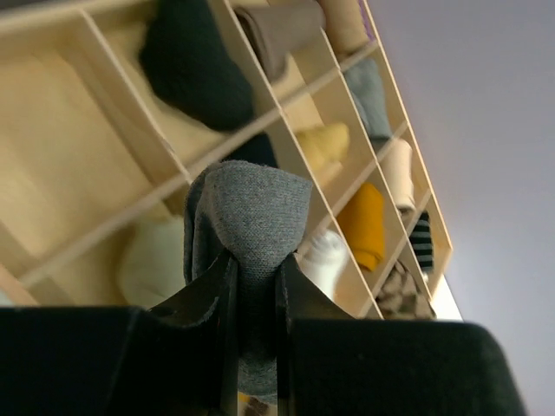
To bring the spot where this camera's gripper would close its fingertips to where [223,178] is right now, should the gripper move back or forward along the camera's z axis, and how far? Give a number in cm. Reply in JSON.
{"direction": "back", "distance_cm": 2.9}

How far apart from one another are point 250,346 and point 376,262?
0.280 meters

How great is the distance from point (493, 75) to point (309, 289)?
0.433 meters

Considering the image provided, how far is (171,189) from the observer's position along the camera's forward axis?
0.207m

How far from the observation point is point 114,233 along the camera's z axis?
0.703 ft

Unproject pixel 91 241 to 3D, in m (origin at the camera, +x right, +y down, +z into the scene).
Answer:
(-0.095, 0.016, 0.172)

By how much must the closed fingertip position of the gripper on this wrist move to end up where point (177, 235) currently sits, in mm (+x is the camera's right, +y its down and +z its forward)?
(-54, -2, 57)

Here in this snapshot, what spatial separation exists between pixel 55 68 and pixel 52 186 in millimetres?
74

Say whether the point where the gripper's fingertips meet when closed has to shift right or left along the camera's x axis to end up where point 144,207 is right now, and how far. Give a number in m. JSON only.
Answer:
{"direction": "left", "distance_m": 0.068}

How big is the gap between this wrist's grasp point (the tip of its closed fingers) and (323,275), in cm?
14.4

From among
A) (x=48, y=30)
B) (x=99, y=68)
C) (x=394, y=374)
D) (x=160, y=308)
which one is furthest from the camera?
(x=99, y=68)

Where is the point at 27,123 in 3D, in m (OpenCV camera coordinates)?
(-0.146, -0.051, 0.197)

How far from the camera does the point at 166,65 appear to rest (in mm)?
234

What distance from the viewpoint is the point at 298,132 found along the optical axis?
342mm

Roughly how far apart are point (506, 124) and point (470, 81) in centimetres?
7.1

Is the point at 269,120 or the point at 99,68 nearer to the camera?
the point at 99,68

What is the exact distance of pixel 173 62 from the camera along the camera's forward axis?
0.230m

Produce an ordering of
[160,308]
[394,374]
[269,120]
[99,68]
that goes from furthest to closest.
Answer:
[269,120] → [99,68] → [160,308] → [394,374]

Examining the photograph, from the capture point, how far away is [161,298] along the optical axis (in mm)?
200

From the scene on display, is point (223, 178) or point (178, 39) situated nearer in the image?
point (223, 178)

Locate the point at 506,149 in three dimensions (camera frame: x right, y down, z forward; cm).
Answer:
(30.1, -8.0, 44.0)

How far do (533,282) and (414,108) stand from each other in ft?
1.144

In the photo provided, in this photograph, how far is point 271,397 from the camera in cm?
11.9

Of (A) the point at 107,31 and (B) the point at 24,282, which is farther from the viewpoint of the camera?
(A) the point at 107,31

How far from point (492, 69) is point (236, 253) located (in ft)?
1.393

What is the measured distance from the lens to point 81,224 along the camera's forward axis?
0.207m

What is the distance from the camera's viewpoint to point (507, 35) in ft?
1.202
